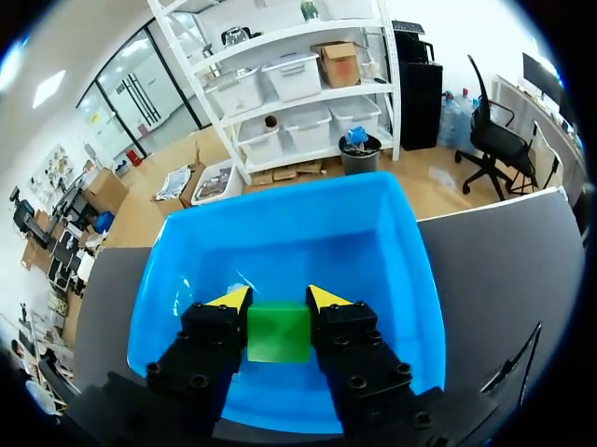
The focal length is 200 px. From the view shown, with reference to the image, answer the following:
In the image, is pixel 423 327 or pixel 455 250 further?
pixel 455 250

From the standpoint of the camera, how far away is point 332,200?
6.15 inches

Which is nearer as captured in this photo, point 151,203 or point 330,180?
point 330,180

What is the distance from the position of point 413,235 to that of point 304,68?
100.4 cm

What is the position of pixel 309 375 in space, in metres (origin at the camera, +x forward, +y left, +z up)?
(0.119, -0.018, -0.127)

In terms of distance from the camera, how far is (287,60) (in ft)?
2.586

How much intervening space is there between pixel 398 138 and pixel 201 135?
2.677 metres

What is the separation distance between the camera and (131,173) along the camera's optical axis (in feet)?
9.771

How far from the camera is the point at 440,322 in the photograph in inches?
2.51

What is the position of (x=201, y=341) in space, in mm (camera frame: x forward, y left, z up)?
(61, 33, -49)

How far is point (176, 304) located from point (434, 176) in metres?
1.453

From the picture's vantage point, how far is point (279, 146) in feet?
4.120

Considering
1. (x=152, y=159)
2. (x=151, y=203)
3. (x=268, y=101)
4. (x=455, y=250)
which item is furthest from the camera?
(x=152, y=159)

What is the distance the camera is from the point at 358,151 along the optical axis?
3.426 feet

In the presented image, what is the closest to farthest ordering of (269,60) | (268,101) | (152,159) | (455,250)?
(455,250) < (268,101) < (269,60) < (152,159)

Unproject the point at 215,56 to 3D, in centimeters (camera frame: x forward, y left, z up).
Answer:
(74.8, 38.5, 87.2)

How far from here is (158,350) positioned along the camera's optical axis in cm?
12.5

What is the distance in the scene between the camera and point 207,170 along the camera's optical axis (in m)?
1.508

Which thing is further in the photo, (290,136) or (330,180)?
(290,136)

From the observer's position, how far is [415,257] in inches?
3.62

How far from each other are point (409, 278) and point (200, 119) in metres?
3.569

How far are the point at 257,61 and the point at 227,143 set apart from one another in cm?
67.9

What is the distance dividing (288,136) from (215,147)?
50.53 inches
